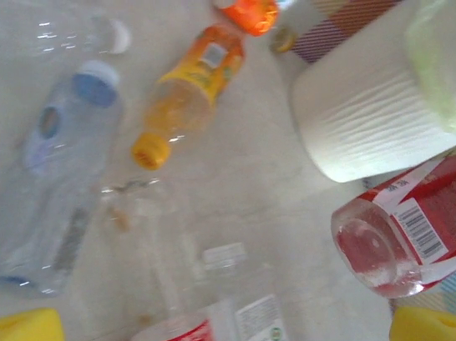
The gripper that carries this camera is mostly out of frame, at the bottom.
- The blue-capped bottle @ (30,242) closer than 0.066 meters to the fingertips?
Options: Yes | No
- No
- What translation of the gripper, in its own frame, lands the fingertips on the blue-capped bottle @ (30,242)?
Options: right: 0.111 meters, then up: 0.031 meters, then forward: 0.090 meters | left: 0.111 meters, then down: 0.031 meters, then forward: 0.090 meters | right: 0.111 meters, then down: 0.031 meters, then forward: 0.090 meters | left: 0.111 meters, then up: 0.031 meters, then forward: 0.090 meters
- left: 0.111 meters, then down: 0.031 meters, then forward: 0.090 meters
